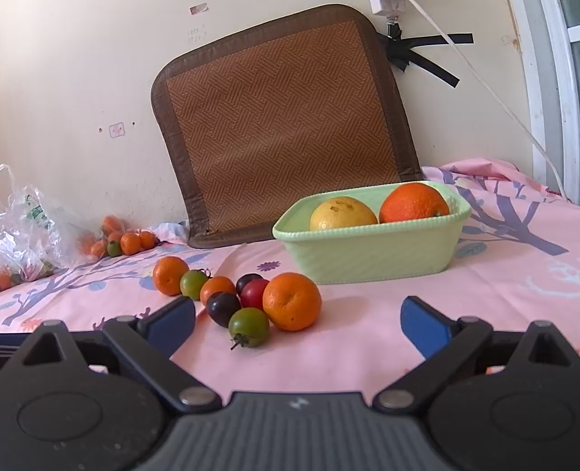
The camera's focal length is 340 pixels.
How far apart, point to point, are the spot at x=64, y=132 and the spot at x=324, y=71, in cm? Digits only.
52.0
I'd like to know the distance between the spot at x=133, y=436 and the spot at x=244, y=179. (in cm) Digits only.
51.2
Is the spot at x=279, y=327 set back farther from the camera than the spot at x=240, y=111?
no
